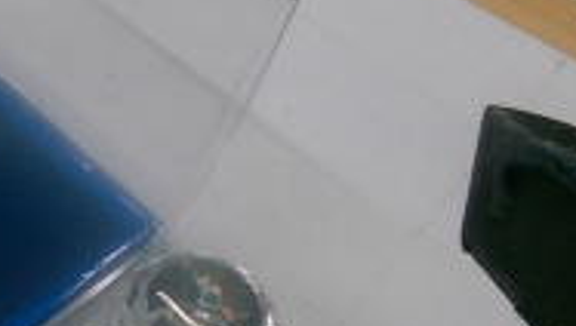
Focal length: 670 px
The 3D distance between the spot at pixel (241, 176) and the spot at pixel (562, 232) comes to 17.2 centimetres.
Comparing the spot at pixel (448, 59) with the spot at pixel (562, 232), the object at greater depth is the spot at pixel (448, 59).
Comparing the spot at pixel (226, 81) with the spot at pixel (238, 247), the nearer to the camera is the spot at pixel (226, 81).
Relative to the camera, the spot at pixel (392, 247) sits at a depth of 24.9 centimetres.
